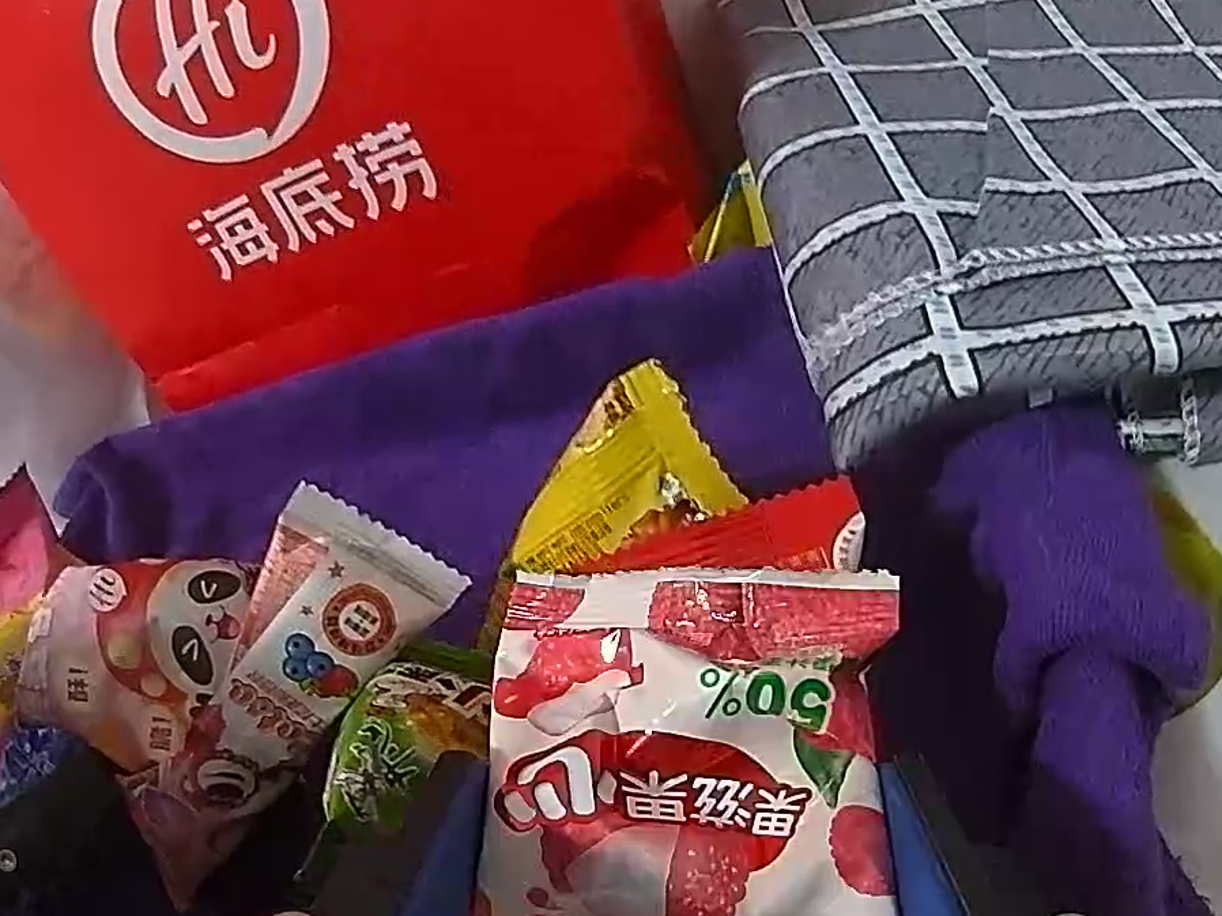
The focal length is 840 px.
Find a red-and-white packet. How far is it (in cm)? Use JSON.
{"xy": [683, 867], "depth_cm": 9.9}
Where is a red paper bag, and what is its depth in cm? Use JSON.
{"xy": [291, 7], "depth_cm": 17.6}
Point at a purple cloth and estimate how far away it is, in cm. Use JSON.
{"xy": [442, 432], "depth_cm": 26.0}
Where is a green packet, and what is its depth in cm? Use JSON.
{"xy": [427, 701], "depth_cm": 14.4}
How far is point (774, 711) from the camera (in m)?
0.109
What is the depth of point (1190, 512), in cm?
16.7
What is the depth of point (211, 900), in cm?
17.2
